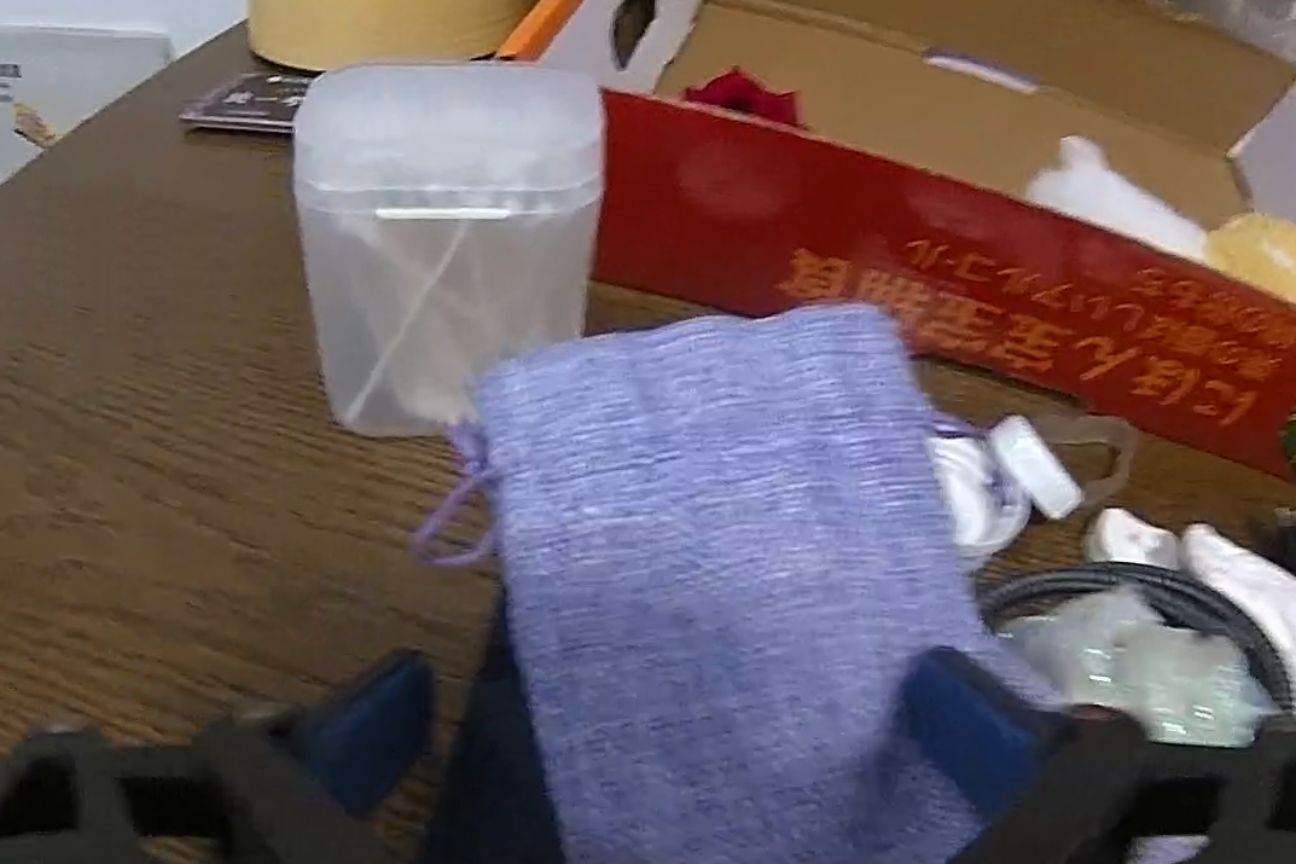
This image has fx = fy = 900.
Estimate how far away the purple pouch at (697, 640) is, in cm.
15.3
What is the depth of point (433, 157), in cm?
16.7
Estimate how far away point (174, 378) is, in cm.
22.0
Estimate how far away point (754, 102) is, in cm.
28.5
